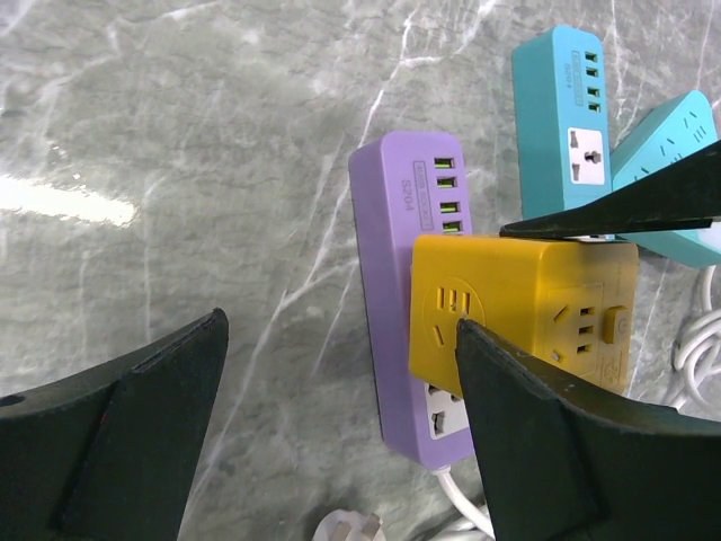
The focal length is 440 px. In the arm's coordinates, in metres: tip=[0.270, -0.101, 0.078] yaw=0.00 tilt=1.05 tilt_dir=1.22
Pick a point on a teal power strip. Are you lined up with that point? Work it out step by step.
Teal power strip: at (559, 78)
Going straight down, the gripper lands at: (276, 319)
Gap right in the image ≈ 0.155 m
Gap up in the image ≈ 0.141 m
Image right, in the arm's axes = (cos(yaw), sin(yaw)) = (cos(0.00), sin(0.00)) = (1.000, 0.000)
Image up, in the arm's axes = (-sin(yaw), cos(yaw)) = (0.000, 1.000)
Move = gap right * image right + gap up * image up = 0.155 * (1.000, 0.000) + 0.141 * (0.000, 1.000) = (0.155, 0.141) m
Target = tip + move = (0.270, -0.101) + (0.155, 0.141) = (0.425, 0.040) m
Length of the move = sqrt(0.155^2 + 0.141^2) = 0.210 m
Lined up (within 0.02 m)? 0.210 >= 0.02, so no
